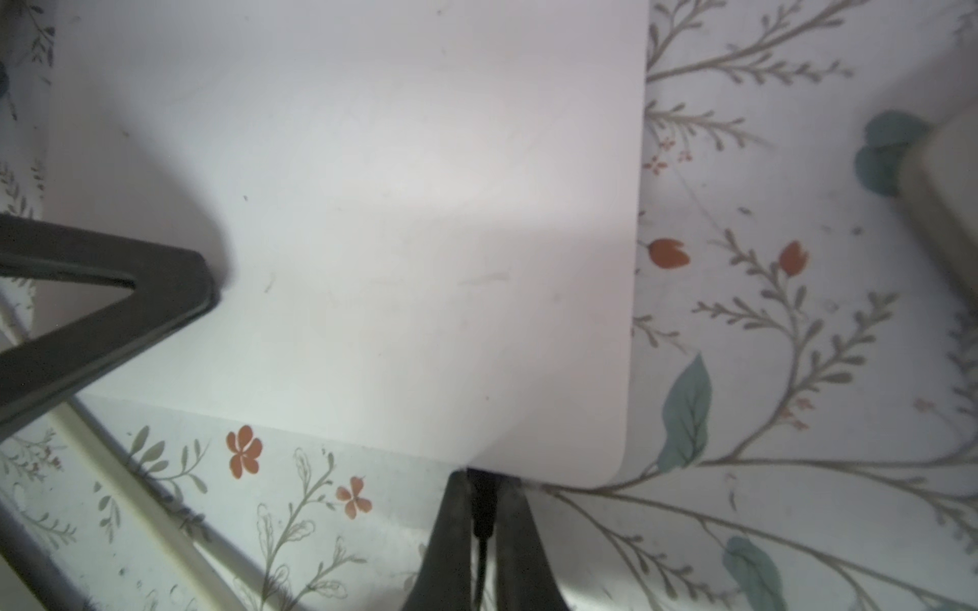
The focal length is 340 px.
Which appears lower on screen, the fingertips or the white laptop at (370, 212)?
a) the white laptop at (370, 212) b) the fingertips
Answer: b) the fingertips
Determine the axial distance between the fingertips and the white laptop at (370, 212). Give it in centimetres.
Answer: 2.7 cm.
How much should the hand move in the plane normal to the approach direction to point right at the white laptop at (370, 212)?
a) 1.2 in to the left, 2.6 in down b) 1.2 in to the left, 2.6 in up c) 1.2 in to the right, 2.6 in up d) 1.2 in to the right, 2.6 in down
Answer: b) 1.2 in to the left, 2.6 in up
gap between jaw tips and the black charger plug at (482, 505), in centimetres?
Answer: 0.3 cm.
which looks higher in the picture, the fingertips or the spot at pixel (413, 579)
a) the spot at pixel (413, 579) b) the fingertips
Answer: b) the fingertips
